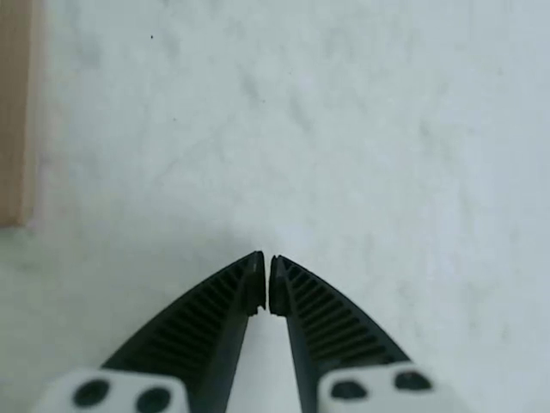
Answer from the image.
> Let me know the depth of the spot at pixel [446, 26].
191 mm
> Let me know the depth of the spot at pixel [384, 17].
180 mm
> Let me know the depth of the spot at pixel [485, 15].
200 mm
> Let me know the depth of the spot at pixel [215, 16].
155 mm
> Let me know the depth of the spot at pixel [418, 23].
187 mm
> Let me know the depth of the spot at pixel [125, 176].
146 mm
